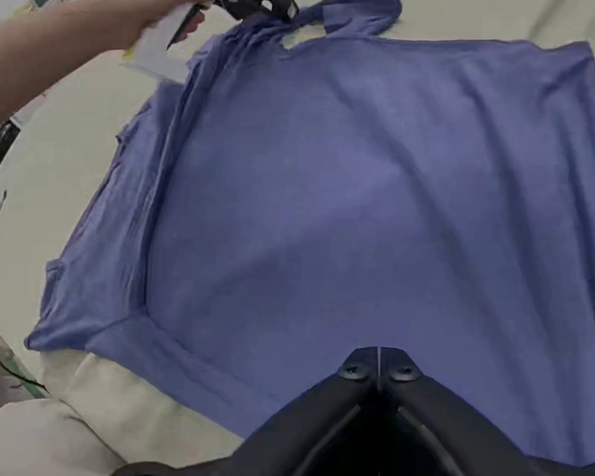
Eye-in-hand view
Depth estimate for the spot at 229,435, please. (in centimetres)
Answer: 20.5 cm
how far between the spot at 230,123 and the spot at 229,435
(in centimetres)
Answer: 28.8 cm
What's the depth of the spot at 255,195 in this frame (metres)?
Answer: 0.283 m
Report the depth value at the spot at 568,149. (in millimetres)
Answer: 181 mm
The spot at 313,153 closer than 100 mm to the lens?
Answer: No
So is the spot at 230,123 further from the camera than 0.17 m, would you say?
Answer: Yes
